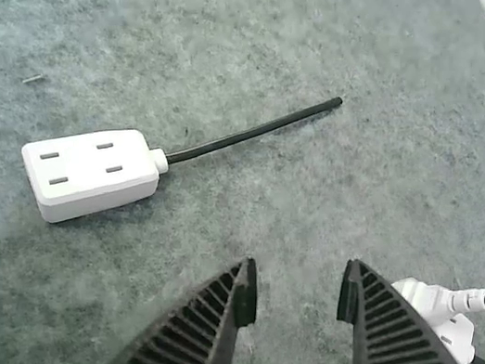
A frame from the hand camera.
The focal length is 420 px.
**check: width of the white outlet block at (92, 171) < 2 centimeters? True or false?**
false

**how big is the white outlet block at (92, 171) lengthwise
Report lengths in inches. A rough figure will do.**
2 inches

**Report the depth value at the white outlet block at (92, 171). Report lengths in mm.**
180 millimeters

